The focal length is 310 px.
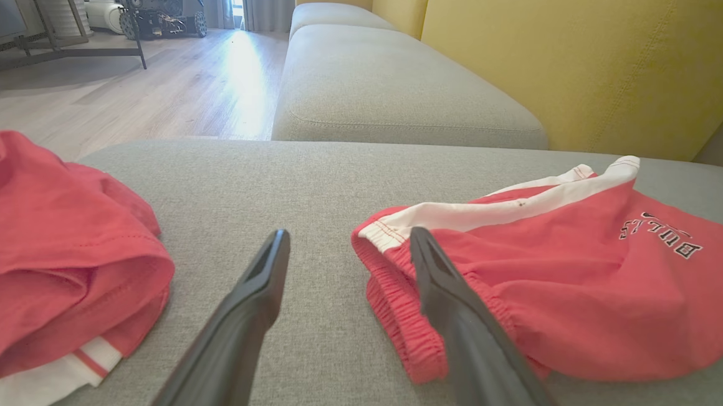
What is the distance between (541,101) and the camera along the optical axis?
0.712 m

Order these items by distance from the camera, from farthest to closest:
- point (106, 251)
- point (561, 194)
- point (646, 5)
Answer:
1. point (646, 5)
2. point (561, 194)
3. point (106, 251)

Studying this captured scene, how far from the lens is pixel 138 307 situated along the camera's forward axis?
0.145m

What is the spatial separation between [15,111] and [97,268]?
1778 millimetres

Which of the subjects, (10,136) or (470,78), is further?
(470,78)

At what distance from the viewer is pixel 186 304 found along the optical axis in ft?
0.585

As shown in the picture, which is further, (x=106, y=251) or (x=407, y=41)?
(x=407, y=41)

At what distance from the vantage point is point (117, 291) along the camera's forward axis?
0.139 metres

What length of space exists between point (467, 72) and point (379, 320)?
87.3 cm

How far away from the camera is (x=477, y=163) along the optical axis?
1.201 ft

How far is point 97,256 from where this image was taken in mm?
134

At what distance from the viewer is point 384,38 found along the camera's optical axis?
1.165 m

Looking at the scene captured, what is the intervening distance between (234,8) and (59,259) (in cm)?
382.2

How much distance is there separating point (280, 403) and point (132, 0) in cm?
343.6

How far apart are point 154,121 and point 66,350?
54.72 inches

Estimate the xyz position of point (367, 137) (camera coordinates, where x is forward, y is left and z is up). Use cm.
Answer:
(55.9, -1.1, 11.9)

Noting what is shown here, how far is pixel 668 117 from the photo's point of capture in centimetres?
57.5

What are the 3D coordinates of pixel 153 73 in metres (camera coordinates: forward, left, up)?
(1.738, 1.236, 0.771)

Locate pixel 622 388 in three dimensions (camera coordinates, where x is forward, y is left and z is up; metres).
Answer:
(0.164, -0.146, -0.104)

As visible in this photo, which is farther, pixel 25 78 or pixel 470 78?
pixel 25 78

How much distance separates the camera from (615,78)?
0.558 metres

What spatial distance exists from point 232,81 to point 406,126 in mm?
1548

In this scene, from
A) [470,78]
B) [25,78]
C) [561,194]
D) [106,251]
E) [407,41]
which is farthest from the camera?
[25,78]
